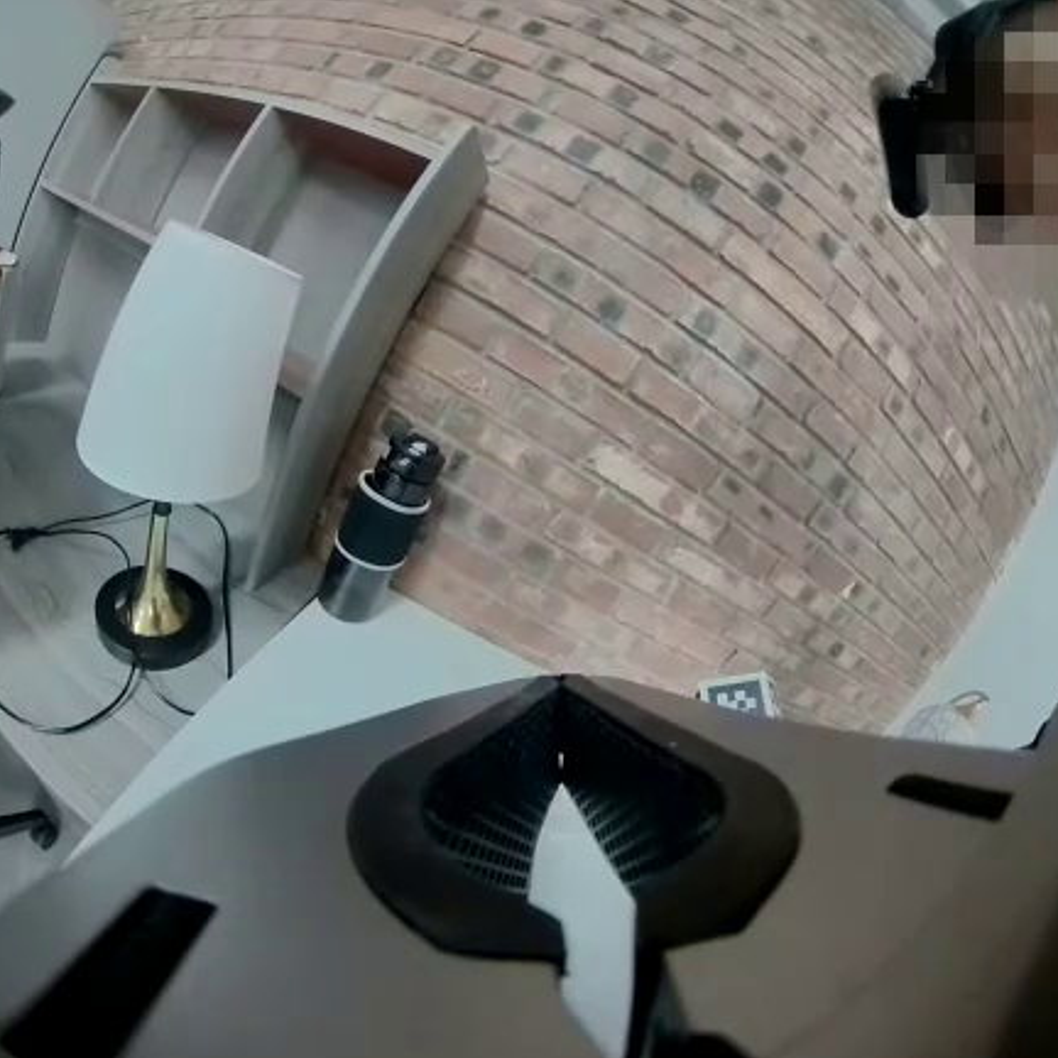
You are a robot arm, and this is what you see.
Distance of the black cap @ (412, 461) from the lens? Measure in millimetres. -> 388
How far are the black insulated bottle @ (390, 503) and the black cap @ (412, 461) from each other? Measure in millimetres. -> 52
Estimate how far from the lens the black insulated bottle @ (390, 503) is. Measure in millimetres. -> 386
